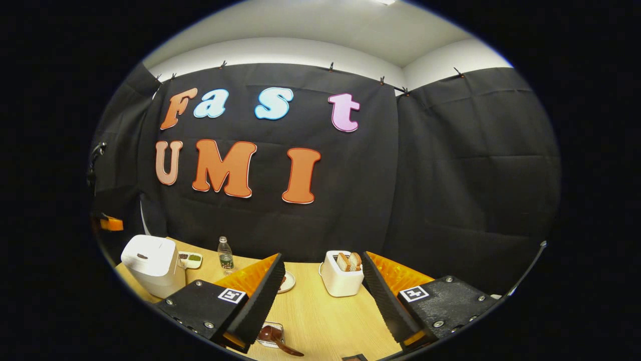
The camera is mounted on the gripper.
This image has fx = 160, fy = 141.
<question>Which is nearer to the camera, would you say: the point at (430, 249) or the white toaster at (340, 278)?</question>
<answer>white toaster at (340, 278)</answer>
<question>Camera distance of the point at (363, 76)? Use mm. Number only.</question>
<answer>824</answer>
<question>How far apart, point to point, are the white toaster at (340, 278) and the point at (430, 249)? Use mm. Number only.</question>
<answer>444</answer>
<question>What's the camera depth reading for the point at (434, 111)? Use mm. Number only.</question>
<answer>654</answer>
